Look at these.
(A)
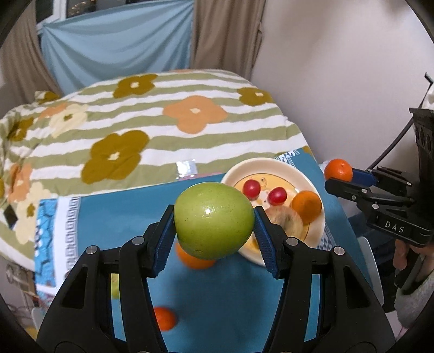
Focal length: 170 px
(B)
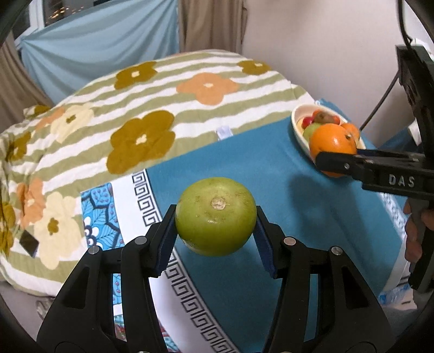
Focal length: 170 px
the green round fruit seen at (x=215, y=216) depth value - 8 cm
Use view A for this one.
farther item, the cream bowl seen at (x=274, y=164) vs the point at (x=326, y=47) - the point at (x=326, y=47)
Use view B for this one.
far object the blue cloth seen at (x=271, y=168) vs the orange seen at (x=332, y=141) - the blue cloth
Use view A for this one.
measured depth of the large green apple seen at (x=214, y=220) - 8 cm
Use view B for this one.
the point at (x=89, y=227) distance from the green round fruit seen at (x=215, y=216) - 22 cm
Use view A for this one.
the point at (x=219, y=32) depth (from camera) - 94 cm
